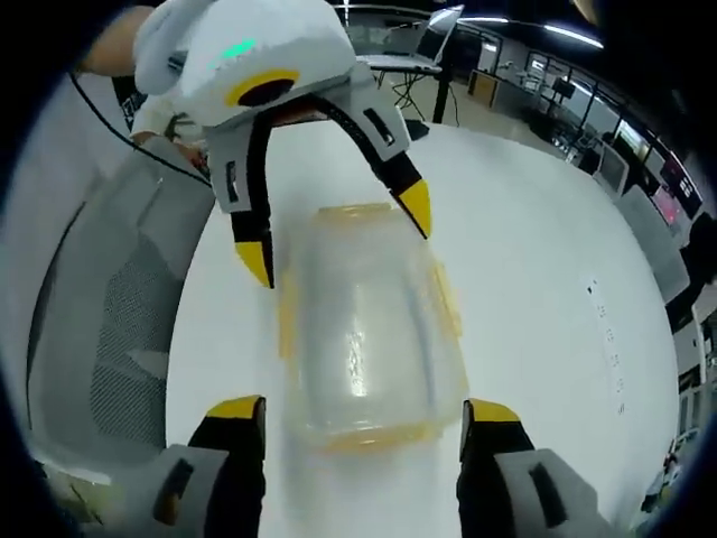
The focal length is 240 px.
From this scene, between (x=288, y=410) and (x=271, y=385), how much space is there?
2.8 cm

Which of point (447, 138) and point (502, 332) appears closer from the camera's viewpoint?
point (502, 332)

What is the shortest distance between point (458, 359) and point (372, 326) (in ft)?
0.292

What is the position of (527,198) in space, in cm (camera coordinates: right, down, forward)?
(31.3, -16.2, 34.0)

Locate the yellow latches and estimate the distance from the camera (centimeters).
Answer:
(288, 314), 22.4 centimeters

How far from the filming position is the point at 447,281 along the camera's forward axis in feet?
0.804

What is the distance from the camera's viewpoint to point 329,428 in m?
0.172

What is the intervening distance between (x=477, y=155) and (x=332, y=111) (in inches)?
17.38

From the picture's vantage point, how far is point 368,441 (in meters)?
0.167

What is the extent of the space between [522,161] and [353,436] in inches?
25.51

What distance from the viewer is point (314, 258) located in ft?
0.842

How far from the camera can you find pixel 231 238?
274mm

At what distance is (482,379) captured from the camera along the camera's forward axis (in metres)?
0.192

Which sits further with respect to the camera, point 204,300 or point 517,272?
point 517,272

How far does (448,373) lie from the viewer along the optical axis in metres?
0.196

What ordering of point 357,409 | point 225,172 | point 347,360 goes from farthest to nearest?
point 347,360
point 357,409
point 225,172

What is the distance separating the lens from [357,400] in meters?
0.185

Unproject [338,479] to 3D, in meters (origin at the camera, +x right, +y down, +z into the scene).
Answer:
(-0.018, 0.163, 0.149)
